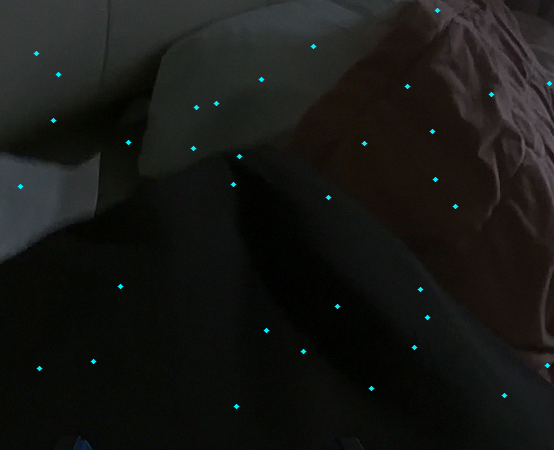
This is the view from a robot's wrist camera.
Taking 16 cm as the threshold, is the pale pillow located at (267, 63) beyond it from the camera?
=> Yes
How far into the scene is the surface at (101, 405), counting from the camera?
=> It's 13.8 cm away.
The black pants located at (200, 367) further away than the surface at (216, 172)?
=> No
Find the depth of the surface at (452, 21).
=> That's 40.0 cm.
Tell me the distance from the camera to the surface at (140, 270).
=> It's roughly 17.3 cm from the lens.
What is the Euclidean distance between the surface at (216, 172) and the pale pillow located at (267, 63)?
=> My estimate is 18.6 cm.
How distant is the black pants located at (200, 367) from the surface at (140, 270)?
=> approx 3.9 cm
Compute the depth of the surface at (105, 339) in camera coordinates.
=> 15.2 cm, roughly.
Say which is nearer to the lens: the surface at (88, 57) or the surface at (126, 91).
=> That's the surface at (88, 57).
